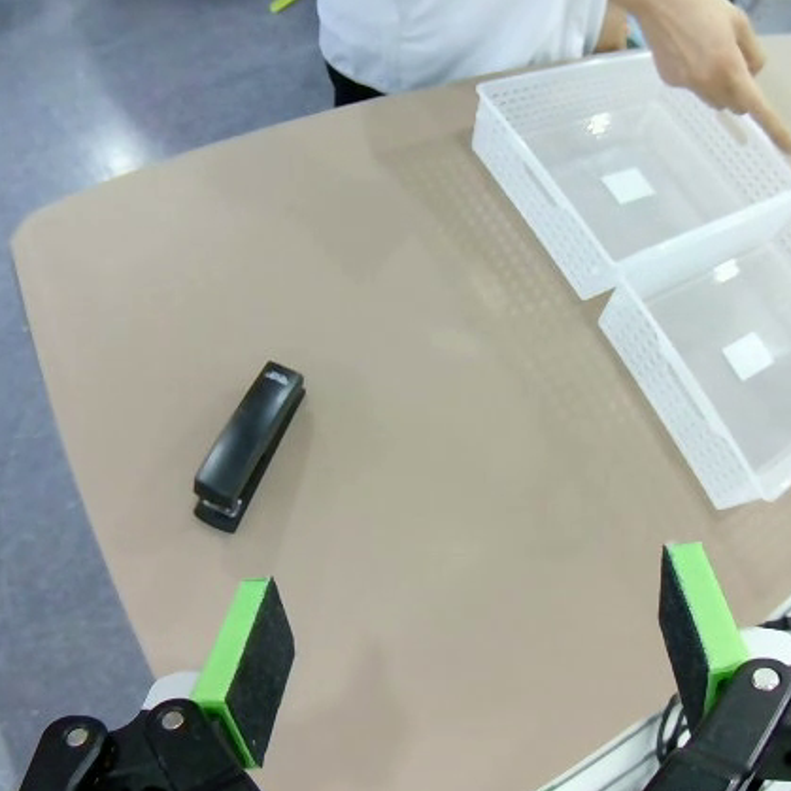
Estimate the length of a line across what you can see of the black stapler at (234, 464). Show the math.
Actual size ~ 12.0 cm
Edges: (206, 521), (284, 366)
Size in pixels = sqrt((284 - 206)**2 + (521 - 366)**2) = 174 px
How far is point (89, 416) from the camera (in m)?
0.476
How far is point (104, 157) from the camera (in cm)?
168.4
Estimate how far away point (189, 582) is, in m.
0.442
